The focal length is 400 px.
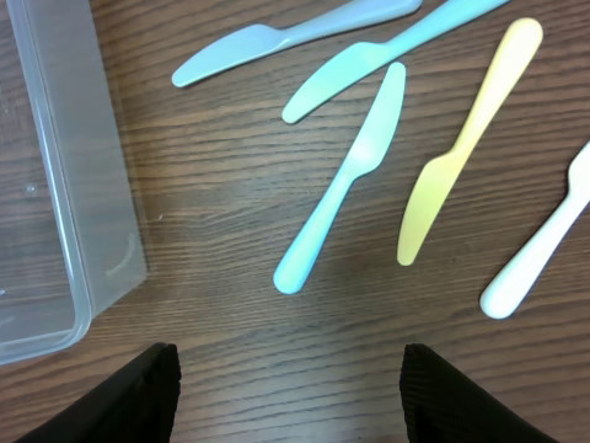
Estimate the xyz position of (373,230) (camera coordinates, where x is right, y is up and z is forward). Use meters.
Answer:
(0.054, -0.006, 0.279)

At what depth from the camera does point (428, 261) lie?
0.911 feet

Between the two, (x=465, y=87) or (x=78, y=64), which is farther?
(x=465, y=87)

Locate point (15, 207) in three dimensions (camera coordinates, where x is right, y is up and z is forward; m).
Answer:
(-0.217, 0.011, 0.301)

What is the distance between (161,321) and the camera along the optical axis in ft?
0.987

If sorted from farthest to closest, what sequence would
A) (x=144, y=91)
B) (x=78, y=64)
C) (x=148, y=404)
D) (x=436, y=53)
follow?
(x=144, y=91), (x=436, y=53), (x=78, y=64), (x=148, y=404)

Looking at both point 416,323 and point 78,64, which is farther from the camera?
point 416,323

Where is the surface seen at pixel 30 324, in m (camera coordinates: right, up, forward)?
(-0.183, -0.071, 0.268)

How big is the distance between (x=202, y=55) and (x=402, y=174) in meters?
0.160

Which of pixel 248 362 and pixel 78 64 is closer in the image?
pixel 78 64

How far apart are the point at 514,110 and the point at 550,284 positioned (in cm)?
11.9

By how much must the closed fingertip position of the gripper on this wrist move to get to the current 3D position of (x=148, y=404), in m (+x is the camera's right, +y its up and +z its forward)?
(-0.026, -0.002, -0.017)

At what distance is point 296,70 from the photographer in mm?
272

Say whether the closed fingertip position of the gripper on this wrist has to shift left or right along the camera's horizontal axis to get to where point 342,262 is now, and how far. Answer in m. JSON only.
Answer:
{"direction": "right", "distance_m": 0.036}

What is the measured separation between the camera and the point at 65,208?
19.4 cm

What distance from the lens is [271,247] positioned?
28.7cm

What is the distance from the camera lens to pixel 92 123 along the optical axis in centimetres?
25.0

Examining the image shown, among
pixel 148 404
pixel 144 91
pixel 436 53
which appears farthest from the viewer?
pixel 144 91

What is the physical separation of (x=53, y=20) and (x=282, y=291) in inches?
8.53

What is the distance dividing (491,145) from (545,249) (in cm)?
7.6

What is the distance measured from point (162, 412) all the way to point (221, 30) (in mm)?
257

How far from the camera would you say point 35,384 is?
31.7 cm

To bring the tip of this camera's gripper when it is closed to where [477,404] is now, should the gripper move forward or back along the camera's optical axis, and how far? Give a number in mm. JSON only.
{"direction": "back", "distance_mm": 30}

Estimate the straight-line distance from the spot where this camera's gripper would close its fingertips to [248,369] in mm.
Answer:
220

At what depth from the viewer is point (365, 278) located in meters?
0.283

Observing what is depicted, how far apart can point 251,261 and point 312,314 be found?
59 millimetres

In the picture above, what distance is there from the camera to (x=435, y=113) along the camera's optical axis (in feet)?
0.877
